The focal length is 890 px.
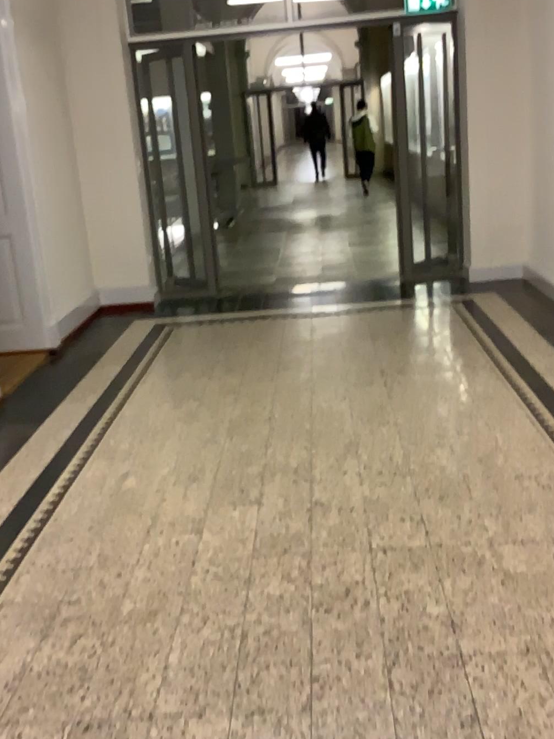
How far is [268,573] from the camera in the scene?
295 cm

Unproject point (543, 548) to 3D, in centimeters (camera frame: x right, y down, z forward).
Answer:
(86, 58, 293)

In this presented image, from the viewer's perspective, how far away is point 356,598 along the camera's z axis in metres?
2.75

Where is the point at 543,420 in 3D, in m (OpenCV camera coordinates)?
(1.23, 0.23, 4.14)

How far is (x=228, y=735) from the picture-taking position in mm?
2200

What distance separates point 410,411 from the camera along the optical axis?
14.4 ft

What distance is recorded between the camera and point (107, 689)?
2.42 meters

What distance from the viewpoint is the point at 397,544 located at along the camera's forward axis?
3046 millimetres

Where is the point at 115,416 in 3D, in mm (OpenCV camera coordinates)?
(-836, 240, 4634)

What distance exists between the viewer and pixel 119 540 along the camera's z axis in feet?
10.7

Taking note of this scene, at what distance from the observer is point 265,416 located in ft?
14.9

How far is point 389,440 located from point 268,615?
1.49 meters

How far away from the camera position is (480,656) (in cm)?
240
